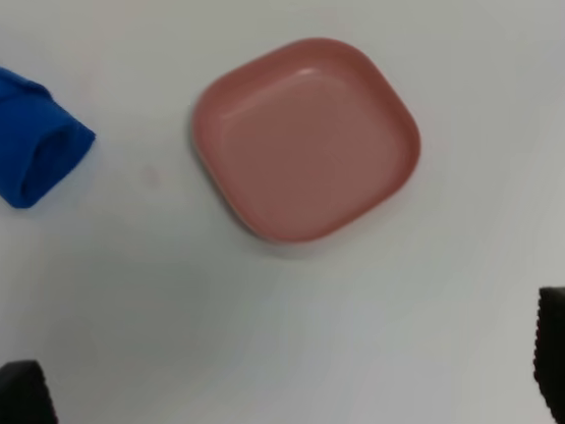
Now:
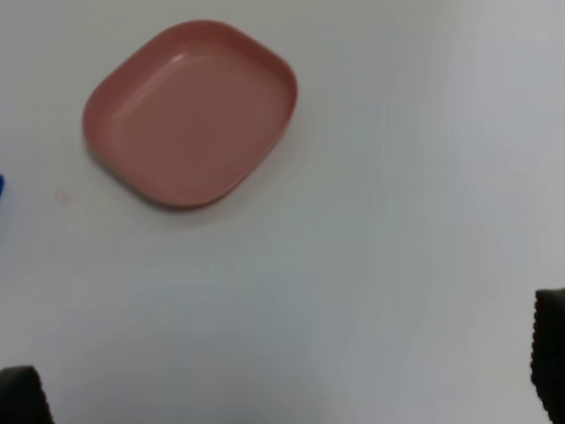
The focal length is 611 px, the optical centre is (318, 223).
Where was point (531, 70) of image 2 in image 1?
out of view
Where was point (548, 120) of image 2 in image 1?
out of view
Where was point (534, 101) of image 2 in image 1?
out of view
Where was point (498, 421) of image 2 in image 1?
out of view
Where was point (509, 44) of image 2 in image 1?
out of view
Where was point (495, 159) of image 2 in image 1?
out of view
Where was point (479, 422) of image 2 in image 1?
out of view
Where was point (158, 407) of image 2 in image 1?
out of view
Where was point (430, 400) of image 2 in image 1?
out of view
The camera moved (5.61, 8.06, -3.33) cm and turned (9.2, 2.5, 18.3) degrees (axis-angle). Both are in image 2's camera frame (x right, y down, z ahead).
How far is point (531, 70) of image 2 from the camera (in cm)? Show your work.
Same point in image 1: out of view, so can't triangulate
Estimated depth: about 45.1 cm
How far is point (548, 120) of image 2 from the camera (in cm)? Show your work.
Same point in image 1: out of view, so can't triangulate
Estimated depth: about 42.6 cm
